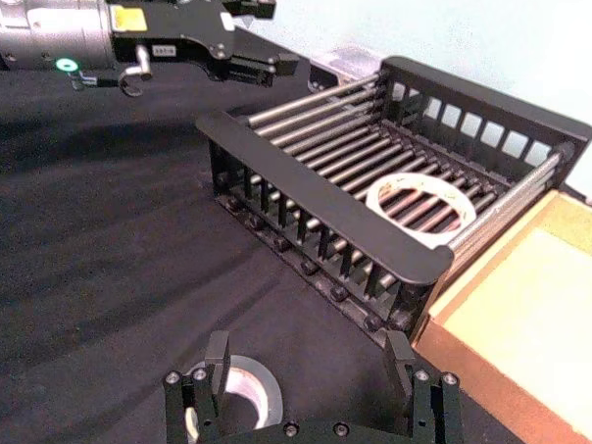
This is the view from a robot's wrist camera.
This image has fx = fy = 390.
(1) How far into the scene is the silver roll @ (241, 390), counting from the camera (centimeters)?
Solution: roughly 22.1cm
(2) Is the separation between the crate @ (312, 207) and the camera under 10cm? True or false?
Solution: false
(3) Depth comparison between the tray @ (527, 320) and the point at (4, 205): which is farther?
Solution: the point at (4, 205)
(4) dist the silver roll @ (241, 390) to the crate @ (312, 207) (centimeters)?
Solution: roughly 11.4cm
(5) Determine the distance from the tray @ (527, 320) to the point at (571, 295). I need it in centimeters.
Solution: roughly 5.2cm
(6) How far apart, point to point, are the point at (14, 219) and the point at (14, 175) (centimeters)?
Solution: roughly 7.3cm
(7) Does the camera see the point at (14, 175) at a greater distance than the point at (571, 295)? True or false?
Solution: true
